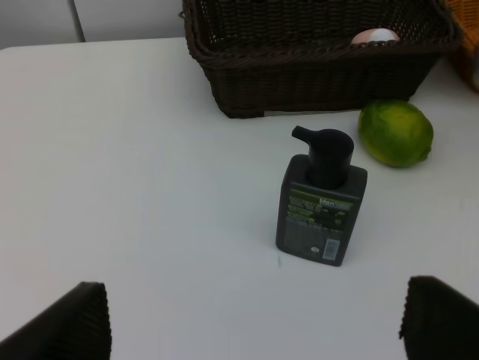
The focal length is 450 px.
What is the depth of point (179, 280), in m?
0.402
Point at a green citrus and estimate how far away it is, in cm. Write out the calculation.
Position in the image: (397, 133)
Edge pixels: (359, 133), (432, 133)
Size in pixels = 432 − 359 = 73 px
Physical size ≈ 7.3 cm
Depth = focal length × physical size / size in pixels = 450 × 7.3 / 73 = 45.0 cm
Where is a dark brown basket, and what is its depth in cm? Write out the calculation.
Position in the image: (275, 55)
Edge pixels: (194, 58), (437, 58)
Size in pixels = 437 − 194 = 243 px
Physical size ≈ 25.8 cm
Depth = focal length × physical size / size in pixels = 450 × 25.8 / 243 = 47.8 cm
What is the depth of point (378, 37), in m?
0.505
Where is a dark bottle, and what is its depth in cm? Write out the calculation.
Position in the image: (323, 189)
Edge pixels: (281, 187), (361, 203)
Size in pixels = √((361 − 281)² + (203 − 187)²) = 82 px
Physical size ≈ 6.1 cm
Depth = focal length × physical size / size in pixels = 450 × 6.1 / 82 = 33.5 cm
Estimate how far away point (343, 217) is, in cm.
35.8
